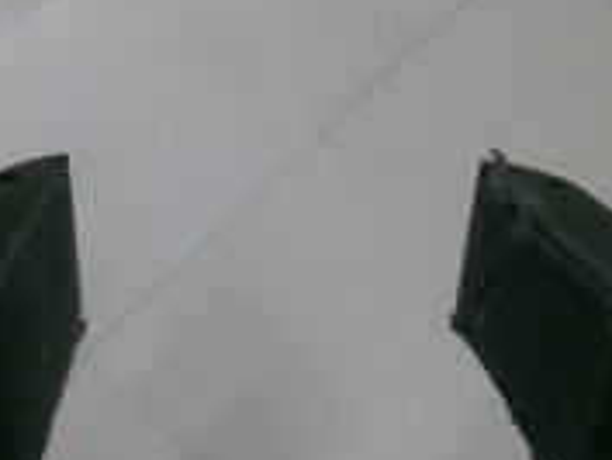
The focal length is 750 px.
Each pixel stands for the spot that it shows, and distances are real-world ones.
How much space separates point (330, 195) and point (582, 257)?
119 millimetres

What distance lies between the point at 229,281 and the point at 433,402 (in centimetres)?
5.6

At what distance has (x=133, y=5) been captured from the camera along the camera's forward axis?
239 mm

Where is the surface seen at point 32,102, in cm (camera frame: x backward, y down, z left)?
(-20.8, -3.6, 7.7)

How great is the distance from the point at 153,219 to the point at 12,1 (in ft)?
0.315

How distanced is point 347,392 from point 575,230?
0.293ft

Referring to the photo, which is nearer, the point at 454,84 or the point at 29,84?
the point at 29,84

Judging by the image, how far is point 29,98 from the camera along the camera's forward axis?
0.208 metres

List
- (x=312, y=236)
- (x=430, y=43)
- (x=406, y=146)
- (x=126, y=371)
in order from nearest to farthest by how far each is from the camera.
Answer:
(x=126, y=371)
(x=312, y=236)
(x=406, y=146)
(x=430, y=43)

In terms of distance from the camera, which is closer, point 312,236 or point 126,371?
point 126,371

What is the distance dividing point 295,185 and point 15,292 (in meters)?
0.130

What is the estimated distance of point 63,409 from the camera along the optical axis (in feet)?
0.515

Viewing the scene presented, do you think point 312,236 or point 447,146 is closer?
point 312,236

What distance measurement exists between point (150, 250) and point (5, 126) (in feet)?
0.190

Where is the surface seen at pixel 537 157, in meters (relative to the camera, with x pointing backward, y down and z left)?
(-0.226, -0.020, -0.066)

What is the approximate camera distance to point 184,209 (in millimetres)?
194

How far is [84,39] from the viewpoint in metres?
0.226

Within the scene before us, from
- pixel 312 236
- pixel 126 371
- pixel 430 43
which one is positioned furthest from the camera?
pixel 430 43

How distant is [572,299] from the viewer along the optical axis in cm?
8.9

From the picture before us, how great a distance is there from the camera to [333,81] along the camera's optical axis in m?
0.232

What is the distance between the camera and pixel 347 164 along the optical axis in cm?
21.3

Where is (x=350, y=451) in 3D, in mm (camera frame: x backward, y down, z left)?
(-164, 49, -10)

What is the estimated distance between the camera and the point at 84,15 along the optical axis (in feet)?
0.762
